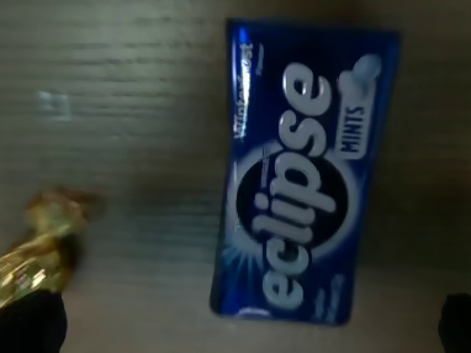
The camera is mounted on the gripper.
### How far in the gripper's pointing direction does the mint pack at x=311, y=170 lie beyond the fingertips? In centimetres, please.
Estimated 0.7 centimetres.

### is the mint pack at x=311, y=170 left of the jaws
no

